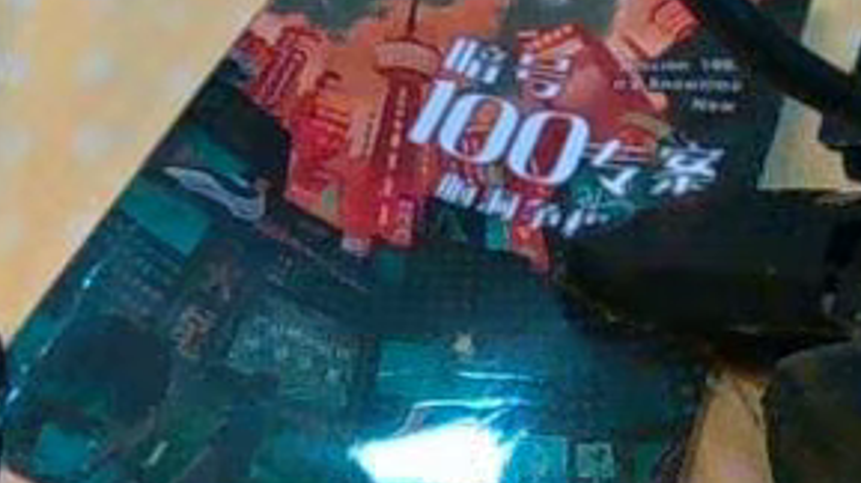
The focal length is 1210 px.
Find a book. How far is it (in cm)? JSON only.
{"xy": [311, 374], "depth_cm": 26.0}
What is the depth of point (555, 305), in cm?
26.2
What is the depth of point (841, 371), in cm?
9.2
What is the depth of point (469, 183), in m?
0.286
